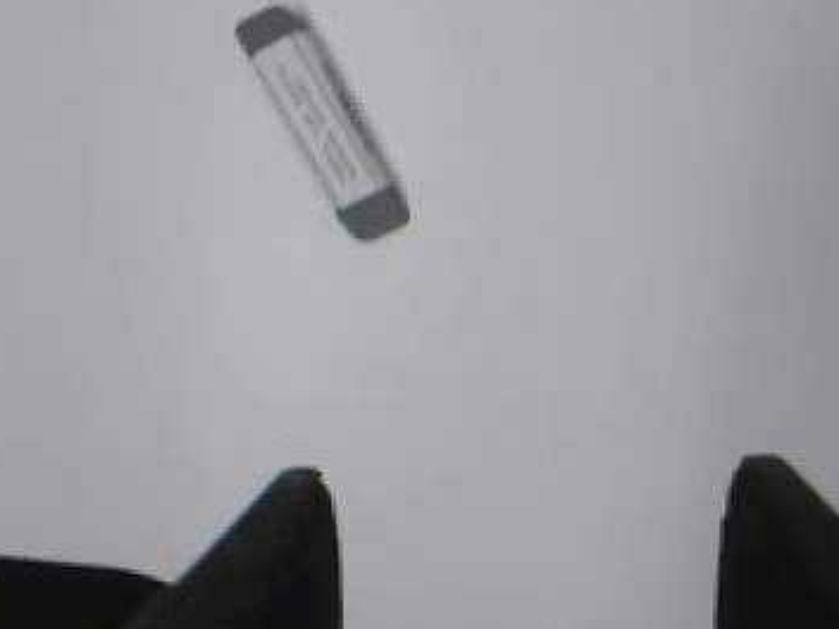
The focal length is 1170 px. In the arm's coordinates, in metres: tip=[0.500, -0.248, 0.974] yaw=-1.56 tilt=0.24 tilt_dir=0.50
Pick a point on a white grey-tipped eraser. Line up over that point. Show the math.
White grey-tipped eraser: at (320, 122)
Going straight down, the gripper lands at: (603, 253)
Gap right in the picture ≈ -0.072 m
Gap up in the picture ≈ 0.034 m
Picture right, in the arm's axes = (cos(yaw), sin(yaw)) = (cos(-1.56), sin(-1.56)) = (0.011, -1.000)
Picture up, in the arm's axes = (-sin(yaw), cos(yaw)) = (1.000, 0.011)
Move = gap right × picture right + gap up × picture up = -0.072 × (0.011, -1.000) + 0.034 × (1.000, 0.011) = (0.033, 0.072) m
New position = tip + move = (0.500, -0.248) + (0.033, 0.072) = (0.533, -0.176) m
Distance to move = √(0.033² + 0.072²) = 0.079 m
Lined up to begin with (within 0.02 m)? 0.079 ≥ 0.02, so no
